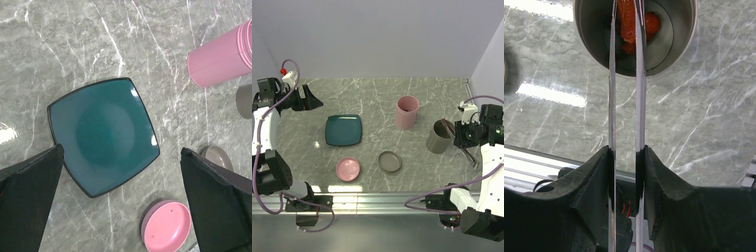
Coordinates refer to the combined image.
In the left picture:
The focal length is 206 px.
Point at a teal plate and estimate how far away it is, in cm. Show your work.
Pixel: (101, 134)
Edges: (83, 87), (124, 182)
Apparent size = sqrt((124 - 83)^2 + (182 - 87)^2) = 103 px
Real size ≈ 18.6 cm
Depth = focal length * real size / apparent size = 206 * 18.6 / 103 = 37.2 cm
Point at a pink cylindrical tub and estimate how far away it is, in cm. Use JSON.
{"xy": [227, 52], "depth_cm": 42.6}
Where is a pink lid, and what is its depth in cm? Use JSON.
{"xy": [167, 228], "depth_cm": 43.1}
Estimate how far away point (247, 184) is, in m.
0.083
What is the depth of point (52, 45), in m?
0.355
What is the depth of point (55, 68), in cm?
35.4
